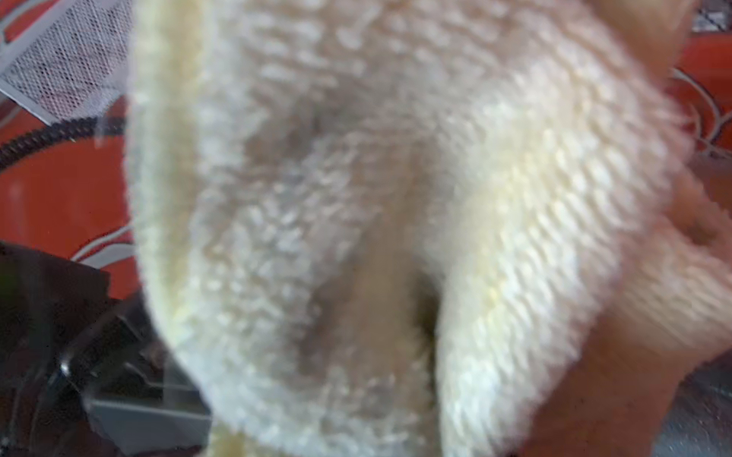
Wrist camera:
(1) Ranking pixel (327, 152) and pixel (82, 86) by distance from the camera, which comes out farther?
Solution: Pixel (82, 86) sits farther back.
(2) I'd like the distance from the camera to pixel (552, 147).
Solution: The camera is 5.7 cm from pixel (552, 147).
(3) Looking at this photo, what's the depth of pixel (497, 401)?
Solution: Depth: 7.2 cm.
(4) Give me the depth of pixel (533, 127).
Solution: Around 5.7 cm.
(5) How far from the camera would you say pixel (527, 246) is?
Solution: Estimated at 6.3 cm.
